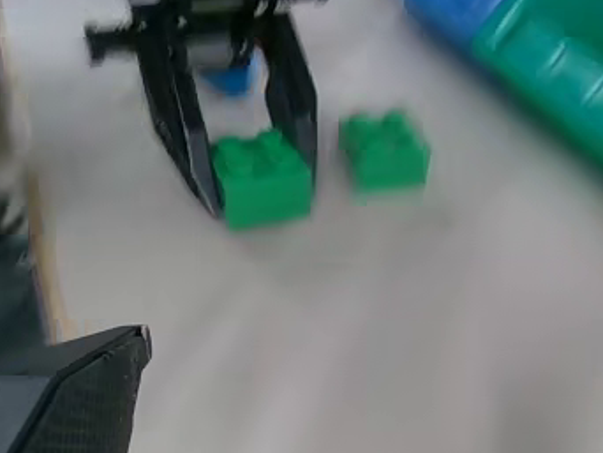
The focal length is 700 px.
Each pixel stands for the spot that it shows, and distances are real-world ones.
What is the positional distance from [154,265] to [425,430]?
0.110 m

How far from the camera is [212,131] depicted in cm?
31.0

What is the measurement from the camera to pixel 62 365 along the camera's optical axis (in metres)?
0.078

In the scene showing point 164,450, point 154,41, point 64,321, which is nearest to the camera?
point 164,450

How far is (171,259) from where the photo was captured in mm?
246

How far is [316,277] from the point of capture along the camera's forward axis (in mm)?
240

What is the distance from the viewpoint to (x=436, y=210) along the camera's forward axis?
10.66 inches

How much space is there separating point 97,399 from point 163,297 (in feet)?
0.495

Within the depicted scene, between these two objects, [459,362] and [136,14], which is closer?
[459,362]

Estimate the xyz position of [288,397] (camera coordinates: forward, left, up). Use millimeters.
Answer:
(199, 4, -49)

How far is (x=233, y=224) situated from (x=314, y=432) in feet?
0.306

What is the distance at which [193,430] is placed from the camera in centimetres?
19.0

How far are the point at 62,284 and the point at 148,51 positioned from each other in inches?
3.68

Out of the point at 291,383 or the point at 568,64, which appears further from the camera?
the point at 568,64

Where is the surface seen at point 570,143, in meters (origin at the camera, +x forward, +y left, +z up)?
(0.306, -0.120, 0.037)

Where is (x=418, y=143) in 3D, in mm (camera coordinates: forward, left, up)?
(278, -47, 33)

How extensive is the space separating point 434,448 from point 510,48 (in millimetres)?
195

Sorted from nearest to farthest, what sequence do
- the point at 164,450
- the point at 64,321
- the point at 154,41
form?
the point at 164,450, the point at 64,321, the point at 154,41

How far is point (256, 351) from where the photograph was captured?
0.214 meters

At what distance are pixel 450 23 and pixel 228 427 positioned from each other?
0.229 meters

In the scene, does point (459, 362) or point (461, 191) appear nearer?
point (459, 362)

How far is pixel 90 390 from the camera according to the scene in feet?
0.267

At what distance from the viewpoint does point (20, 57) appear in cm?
36.1
